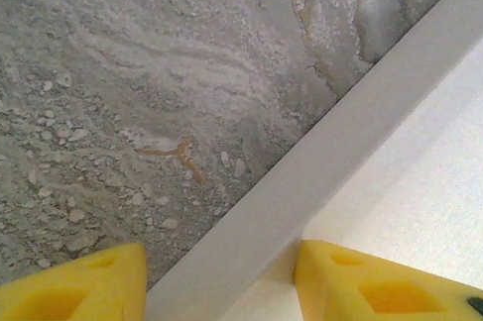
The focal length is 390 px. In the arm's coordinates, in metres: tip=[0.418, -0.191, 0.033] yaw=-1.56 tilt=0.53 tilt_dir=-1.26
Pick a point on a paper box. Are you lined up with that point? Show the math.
Paper box: pixel (408, 175)
Going straight down, the gripper lands at: (219, 262)
Error right in the image ≈ 0.051 m
Error up in the image ≈ 0.014 m
Image right, in the arm's axes = (cos(yaw), sin(yaw)) = (cos(-1.56), sin(-1.56)) = (0.011, -1.000)
Image up, in the arm's axes = (-sin(yaw), cos(yaw)) = (1.000, 0.011)
Move = error right × image right + error up × image up = 0.051 × (0.011, -1.000) + 0.014 × (1.000, 0.011) = (0.015, -0.051) m
New position = tip + move = (0.418, -0.191) + (0.015, -0.051) = (0.433, -0.242) m
Length of the move = √(0.015² + (-0.051)²) = 0.053 m
Lined up (within 0.02 m)? 0.053 ≥ 0.02, so no
